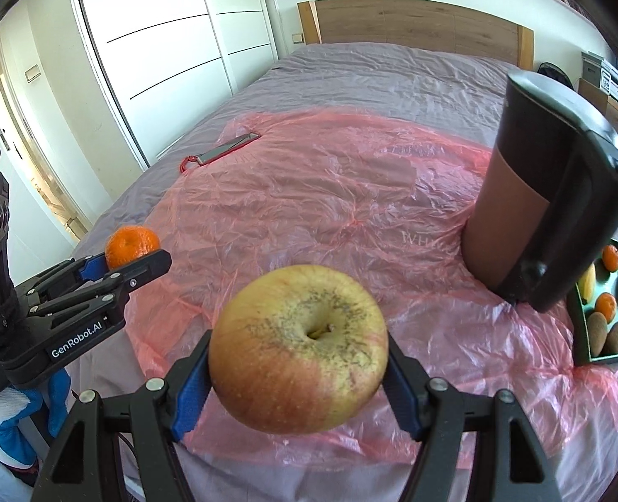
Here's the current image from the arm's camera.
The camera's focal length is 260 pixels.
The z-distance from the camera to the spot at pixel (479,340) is 0.20 m.
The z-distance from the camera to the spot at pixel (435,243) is 0.30 m.
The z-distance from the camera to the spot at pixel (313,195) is 0.38 m.
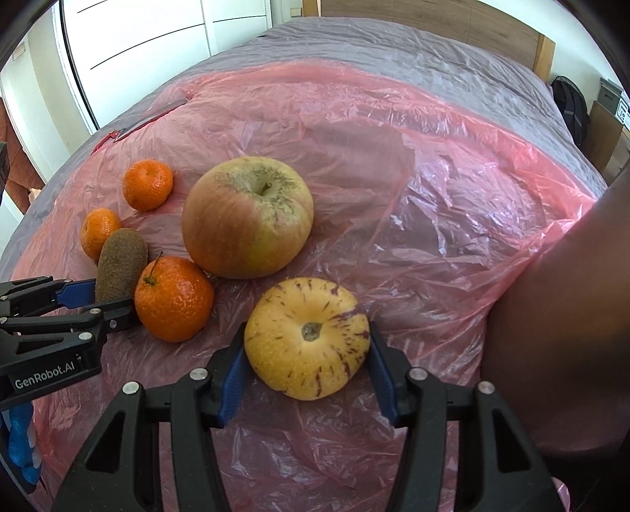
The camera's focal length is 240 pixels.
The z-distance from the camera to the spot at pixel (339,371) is 0.09 m.
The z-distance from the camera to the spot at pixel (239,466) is 0.08 m.
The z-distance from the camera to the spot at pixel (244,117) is 0.20 m.
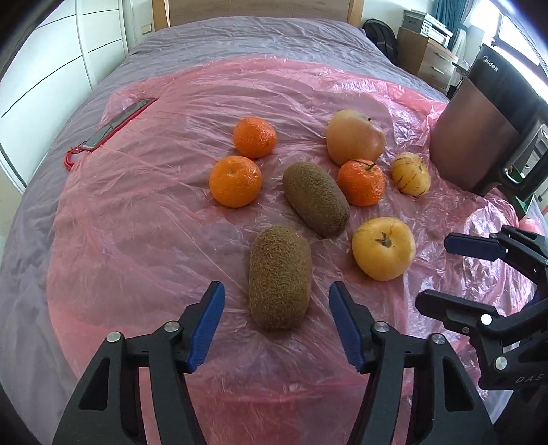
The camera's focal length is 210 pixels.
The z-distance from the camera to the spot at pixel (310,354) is 0.12 m.
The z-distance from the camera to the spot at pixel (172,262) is 0.14 m.
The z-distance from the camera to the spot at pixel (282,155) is 0.21 m.
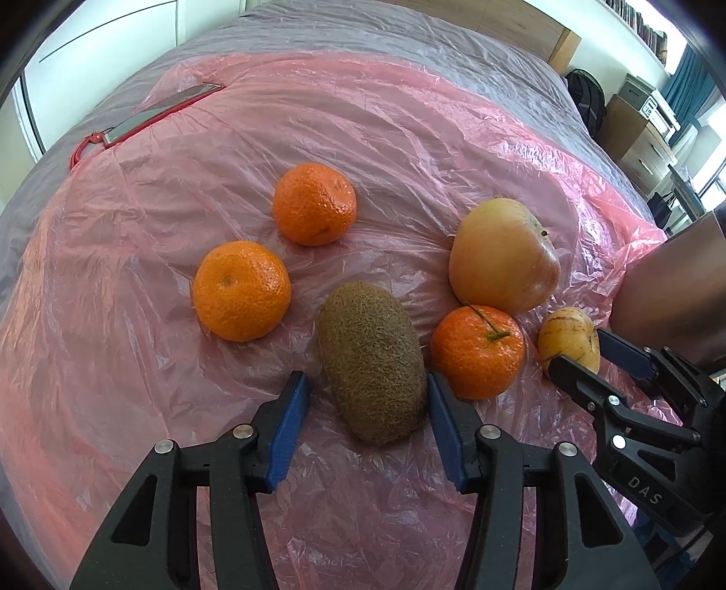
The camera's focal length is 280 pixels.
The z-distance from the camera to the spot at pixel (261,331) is 0.11 m.
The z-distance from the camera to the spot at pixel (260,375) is 0.11 m.
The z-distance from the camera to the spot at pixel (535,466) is 0.06 m.
